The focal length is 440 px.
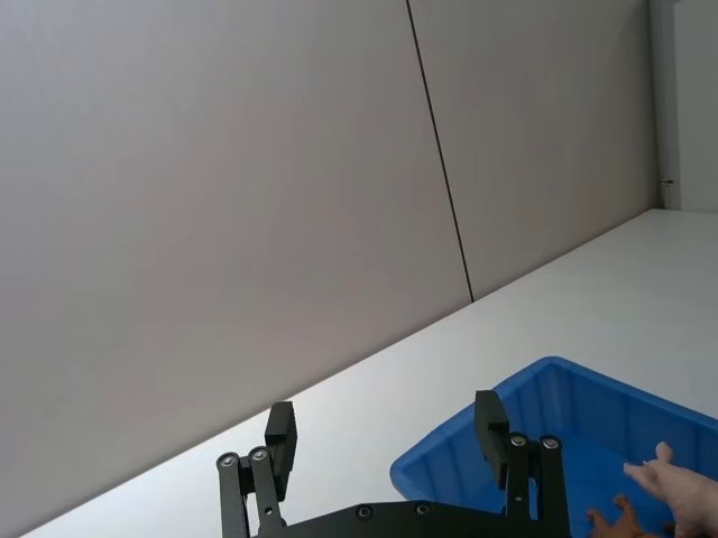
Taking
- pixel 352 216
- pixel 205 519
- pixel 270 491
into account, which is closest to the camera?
pixel 270 491

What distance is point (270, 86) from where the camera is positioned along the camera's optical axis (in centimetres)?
48.0

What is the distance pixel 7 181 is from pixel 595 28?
0.771 m

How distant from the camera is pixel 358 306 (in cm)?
57.4

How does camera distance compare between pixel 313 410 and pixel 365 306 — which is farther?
pixel 365 306

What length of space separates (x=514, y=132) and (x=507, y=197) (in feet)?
0.305

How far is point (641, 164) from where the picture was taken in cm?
75.9

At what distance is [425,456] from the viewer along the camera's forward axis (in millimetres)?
309

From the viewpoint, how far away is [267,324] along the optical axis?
20.59 inches

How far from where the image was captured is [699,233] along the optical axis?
0.661 meters

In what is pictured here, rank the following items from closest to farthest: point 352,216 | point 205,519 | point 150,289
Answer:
point 205,519 < point 150,289 < point 352,216

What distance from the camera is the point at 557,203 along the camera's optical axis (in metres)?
0.696

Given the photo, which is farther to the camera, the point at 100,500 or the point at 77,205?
the point at 100,500

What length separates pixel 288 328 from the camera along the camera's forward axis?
1.758 feet

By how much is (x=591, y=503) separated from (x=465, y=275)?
1.192 ft

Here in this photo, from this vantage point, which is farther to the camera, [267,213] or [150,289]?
[267,213]

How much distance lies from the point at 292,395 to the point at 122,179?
0.313 metres

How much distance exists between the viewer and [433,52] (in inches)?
21.93

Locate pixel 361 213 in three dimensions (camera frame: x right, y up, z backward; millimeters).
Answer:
(1, 61, -552)

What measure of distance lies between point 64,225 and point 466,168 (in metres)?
0.478

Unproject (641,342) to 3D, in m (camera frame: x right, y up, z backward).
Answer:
(0.300, -0.086, -0.468)

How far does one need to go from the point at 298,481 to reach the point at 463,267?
0.367 m

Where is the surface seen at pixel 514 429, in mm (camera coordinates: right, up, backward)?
(123, -134, -351)
